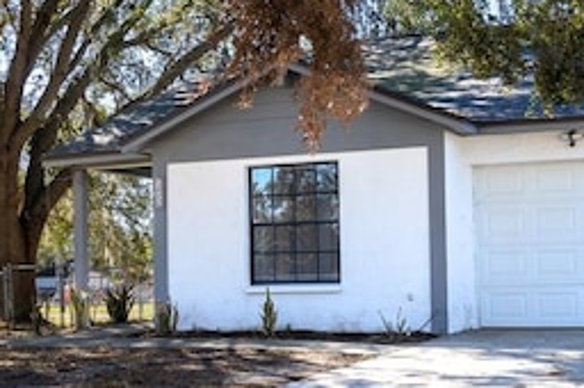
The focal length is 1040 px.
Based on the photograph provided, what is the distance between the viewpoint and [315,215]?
1483 cm

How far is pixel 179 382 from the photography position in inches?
403

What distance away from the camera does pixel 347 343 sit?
13.5 meters

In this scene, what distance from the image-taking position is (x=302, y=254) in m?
14.9

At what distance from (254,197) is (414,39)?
16.7ft

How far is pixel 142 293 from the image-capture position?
24131 millimetres

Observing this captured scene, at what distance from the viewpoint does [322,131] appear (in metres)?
13.9

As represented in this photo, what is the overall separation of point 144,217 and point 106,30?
23.8ft

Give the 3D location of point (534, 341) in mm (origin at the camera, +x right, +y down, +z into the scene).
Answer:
(3029, 1835, 12762)

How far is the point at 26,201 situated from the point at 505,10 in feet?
39.4

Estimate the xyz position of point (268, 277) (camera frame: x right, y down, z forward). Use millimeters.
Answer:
(-345, 1221, 15130)

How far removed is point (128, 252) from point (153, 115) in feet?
33.6

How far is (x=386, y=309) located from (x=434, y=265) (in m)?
0.93

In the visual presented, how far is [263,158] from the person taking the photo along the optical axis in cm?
1499

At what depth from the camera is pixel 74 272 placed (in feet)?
61.9

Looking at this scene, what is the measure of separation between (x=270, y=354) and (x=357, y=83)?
3377mm

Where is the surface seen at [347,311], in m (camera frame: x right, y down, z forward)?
(0.79, 1.66, 14.51)

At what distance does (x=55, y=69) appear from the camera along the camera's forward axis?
19.9 metres
